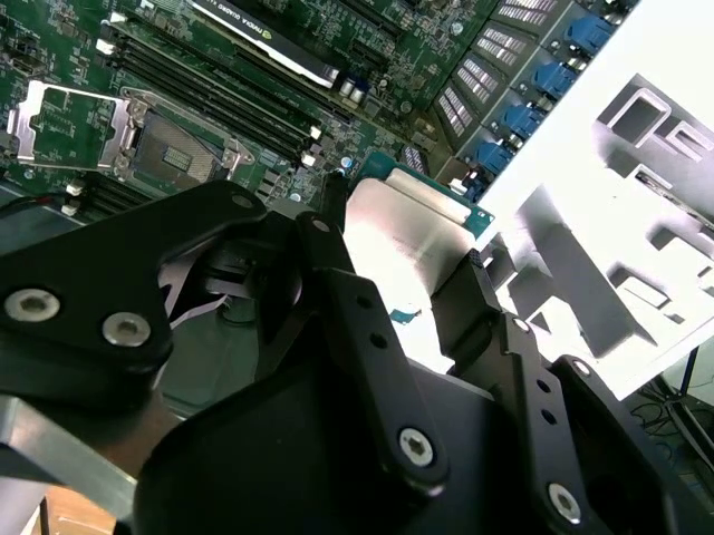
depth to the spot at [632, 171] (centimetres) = 32.1
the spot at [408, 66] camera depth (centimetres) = 29.7
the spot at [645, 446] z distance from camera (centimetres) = 9.2
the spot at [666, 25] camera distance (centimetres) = 15.0
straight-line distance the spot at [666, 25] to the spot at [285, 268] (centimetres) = 15.5
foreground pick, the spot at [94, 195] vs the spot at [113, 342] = spot at [113, 342]
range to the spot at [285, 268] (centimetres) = 10.7
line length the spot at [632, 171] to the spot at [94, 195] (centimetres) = 41.3
